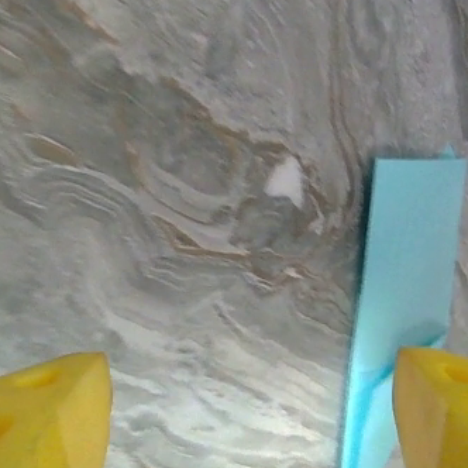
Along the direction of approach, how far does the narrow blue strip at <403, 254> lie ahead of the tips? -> 6.4 inches
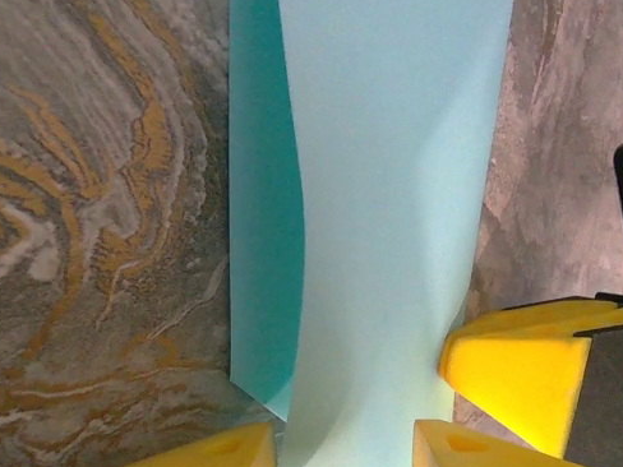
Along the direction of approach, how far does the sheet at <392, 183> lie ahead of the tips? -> 1.9 inches
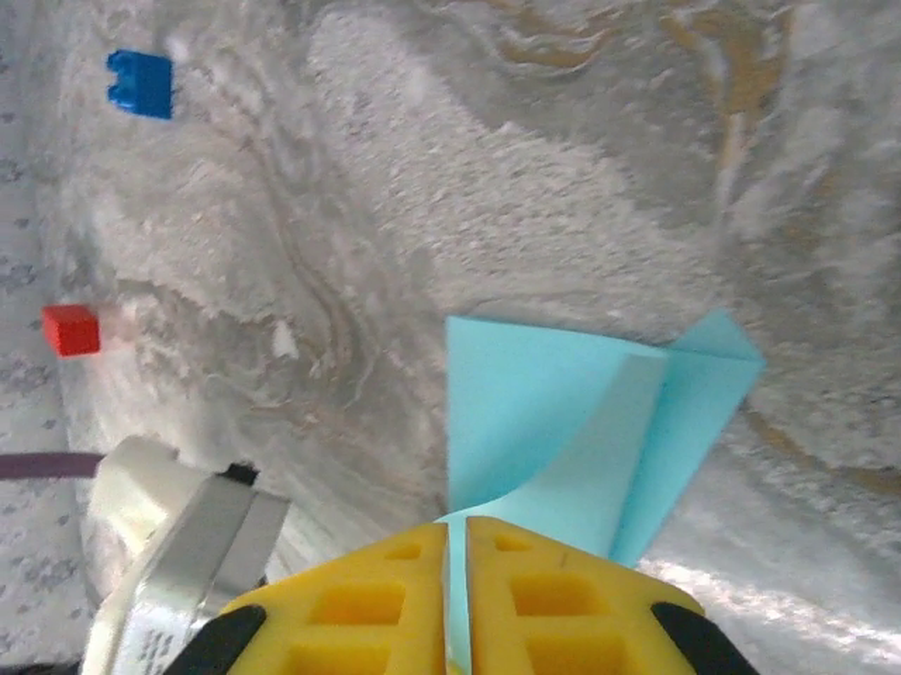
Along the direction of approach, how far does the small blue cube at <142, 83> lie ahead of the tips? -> 10.0 inches
